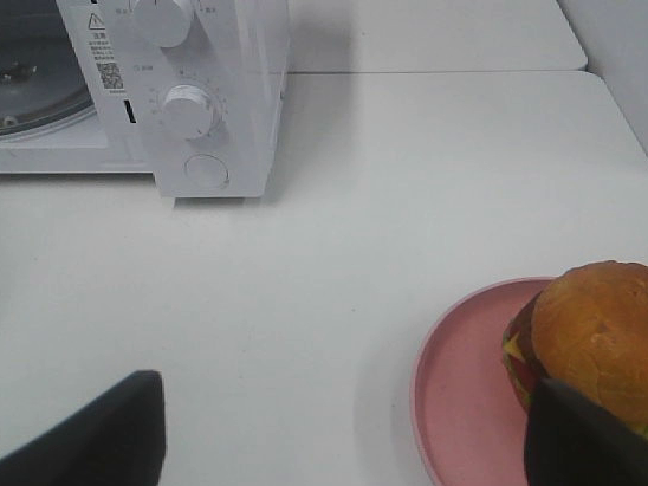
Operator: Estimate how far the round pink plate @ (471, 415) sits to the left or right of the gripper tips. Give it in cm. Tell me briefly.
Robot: For the round pink plate @ (471, 415): 8.0 centimeters right.
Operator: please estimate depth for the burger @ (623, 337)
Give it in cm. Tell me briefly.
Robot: Looks like 29.6 centimeters.
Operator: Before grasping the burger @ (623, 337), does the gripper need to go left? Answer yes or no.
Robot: No.
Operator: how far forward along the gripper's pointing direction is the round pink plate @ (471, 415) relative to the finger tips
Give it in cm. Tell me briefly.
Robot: About 21.5 centimeters.
